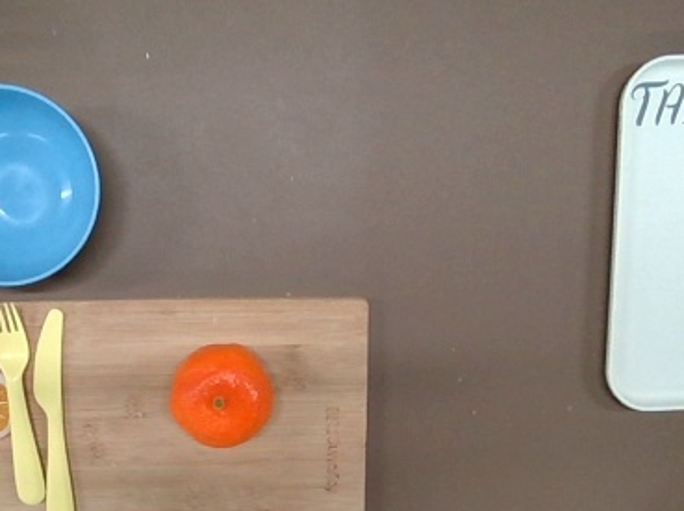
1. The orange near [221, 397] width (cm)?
Something like 7.1 cm.
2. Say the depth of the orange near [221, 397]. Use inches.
Around 19.3 in.
